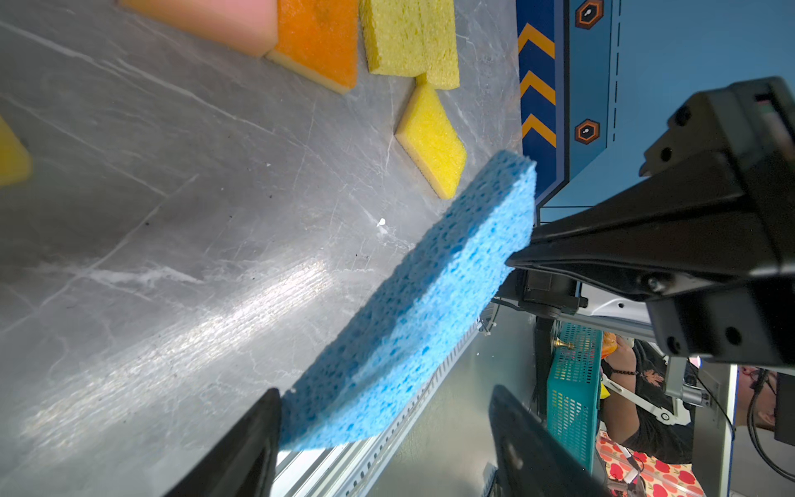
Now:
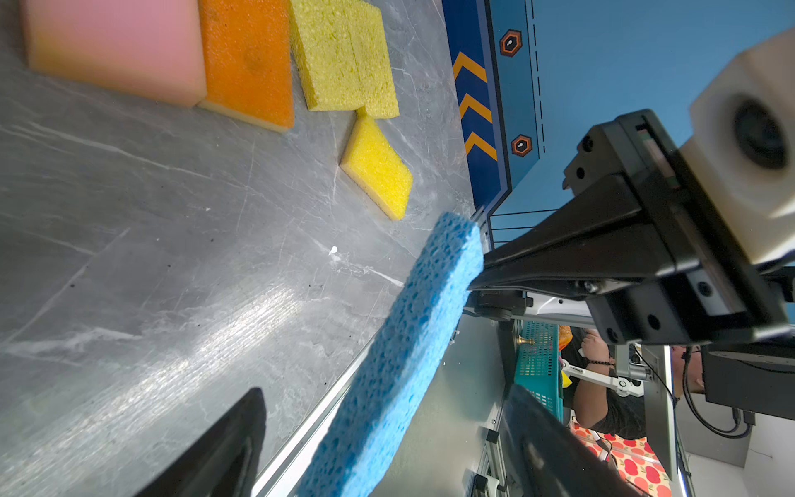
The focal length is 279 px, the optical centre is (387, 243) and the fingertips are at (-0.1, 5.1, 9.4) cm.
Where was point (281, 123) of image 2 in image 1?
[343, 82]
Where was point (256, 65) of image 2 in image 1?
[324, 17]
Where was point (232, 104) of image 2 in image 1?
[298, 57]
